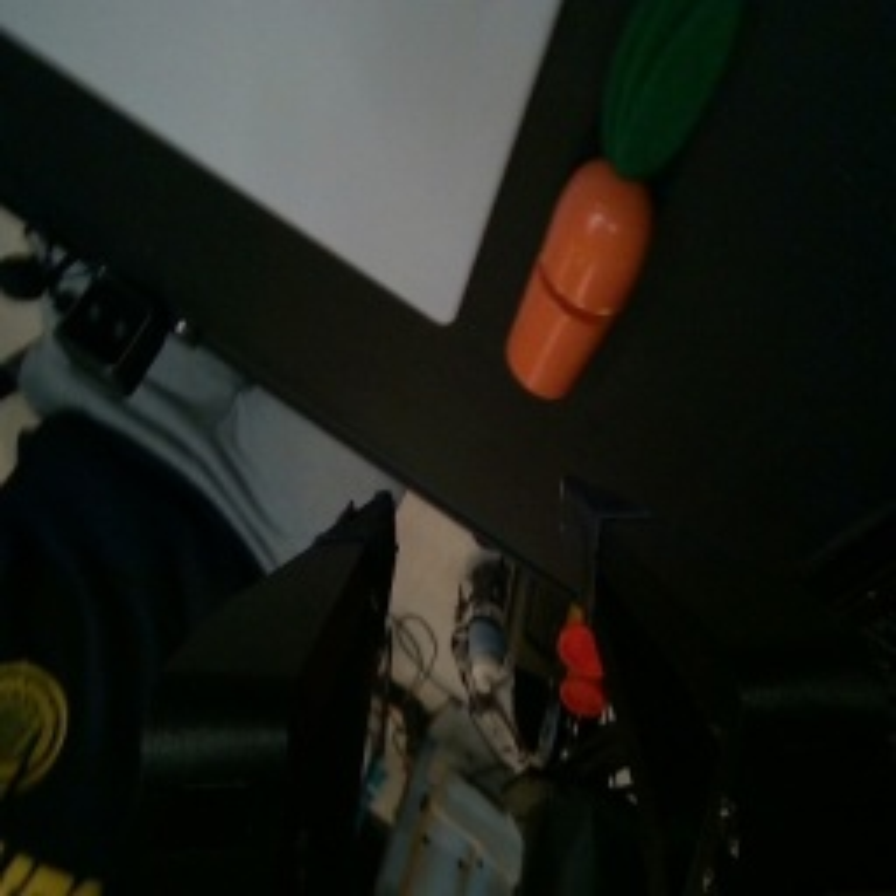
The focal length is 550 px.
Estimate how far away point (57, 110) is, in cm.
26.9
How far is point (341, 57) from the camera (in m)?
0.21
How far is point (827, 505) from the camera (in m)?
0.24
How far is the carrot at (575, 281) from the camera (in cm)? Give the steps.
Real span: about 3.5 cm
Edge pixels: (538, 265), (624, 302)
Span in the image = sqrt((624 - 538)^2 + (302 - 265)^2) = 94 px
Distance from the camera = focal length * real span / span in the image = 550 * 3.5 / 94 = 20.5 cm
